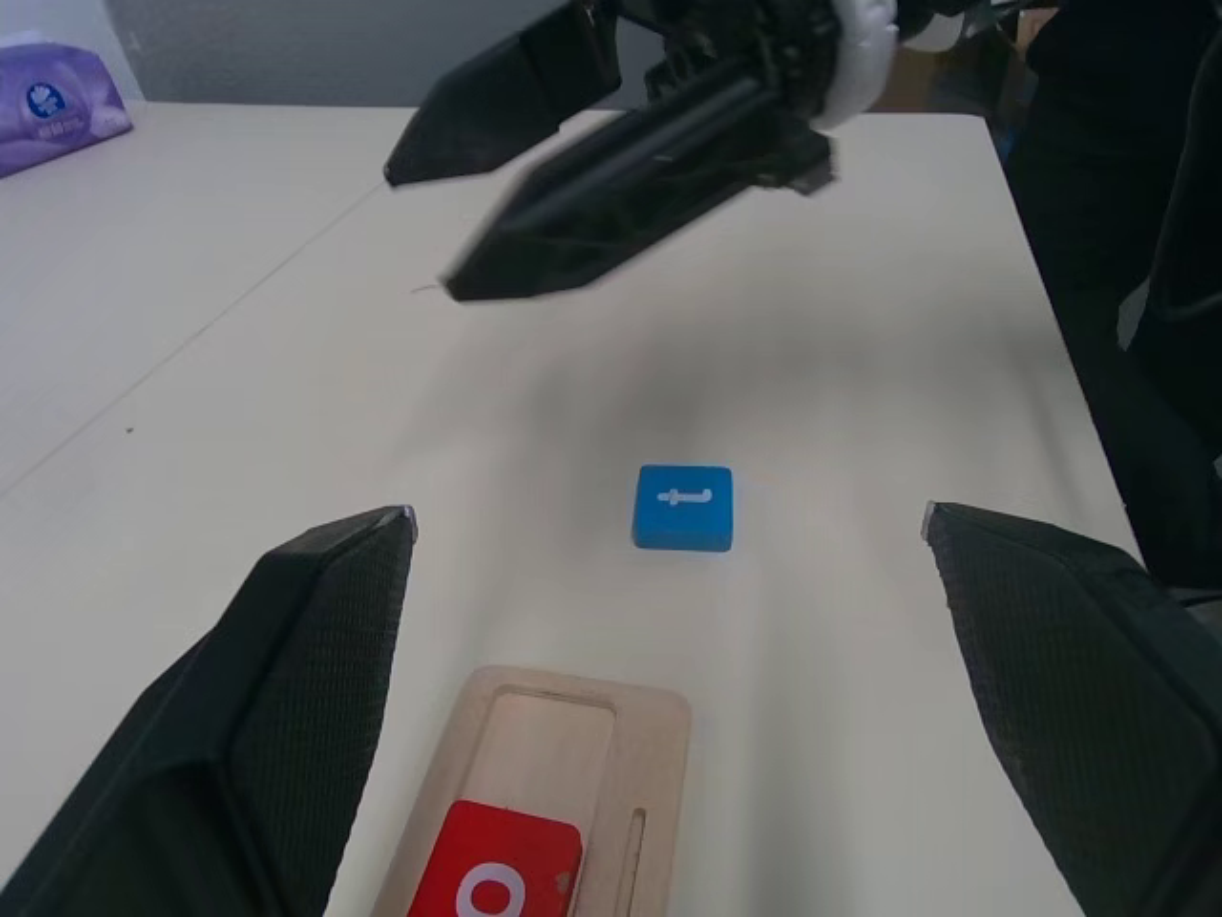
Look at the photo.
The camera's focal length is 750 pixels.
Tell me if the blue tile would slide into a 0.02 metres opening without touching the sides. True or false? false
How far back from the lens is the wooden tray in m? 0.203 metres
